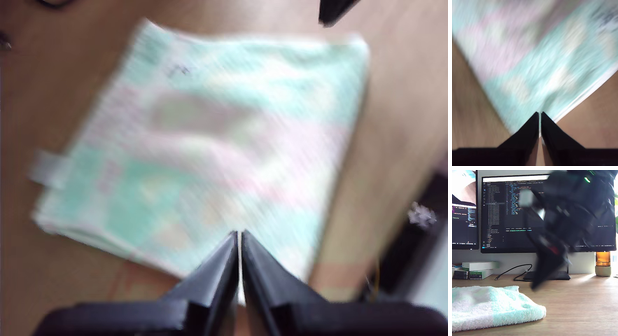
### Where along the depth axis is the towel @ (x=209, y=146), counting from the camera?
29.1 cm

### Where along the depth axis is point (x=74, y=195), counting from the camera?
29.9 cm

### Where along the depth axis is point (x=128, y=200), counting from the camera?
28.8 cm

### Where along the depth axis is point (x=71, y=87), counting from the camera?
33.8 cm

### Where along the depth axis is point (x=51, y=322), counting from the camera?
5.5 cm

